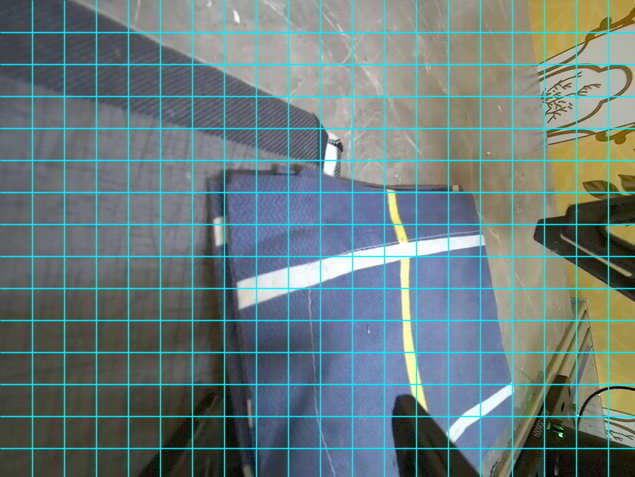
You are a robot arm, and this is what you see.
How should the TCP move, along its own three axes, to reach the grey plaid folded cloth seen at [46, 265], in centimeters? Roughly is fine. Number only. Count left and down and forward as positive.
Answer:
[7, -5, 0]
